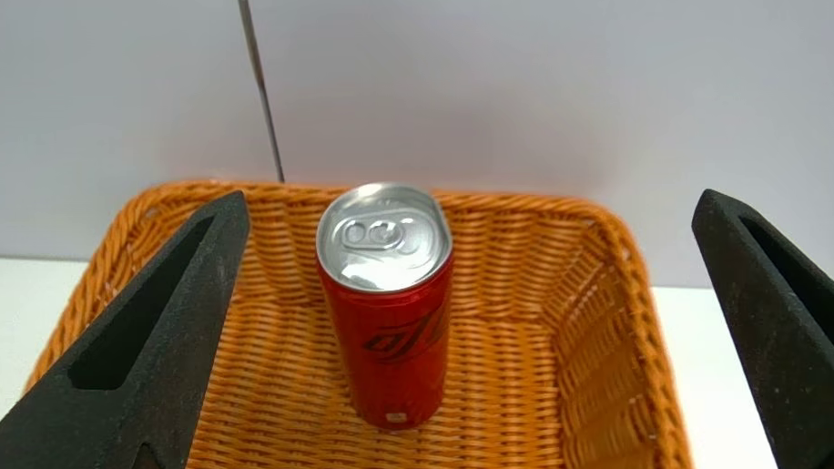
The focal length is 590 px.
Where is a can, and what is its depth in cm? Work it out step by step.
Position in the image: (386, 314)
Endpoints: (330, 306), (447, 306)
Apparent span = 447 - 330 = 117 px
Actual span ~ 4.8 cm
Distance = focal length * actual span / apparent span = 590 * 4.8 / 117 = 24.2 cm
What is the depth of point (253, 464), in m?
0.323
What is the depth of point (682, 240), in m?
0.386
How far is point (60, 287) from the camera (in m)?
0.415
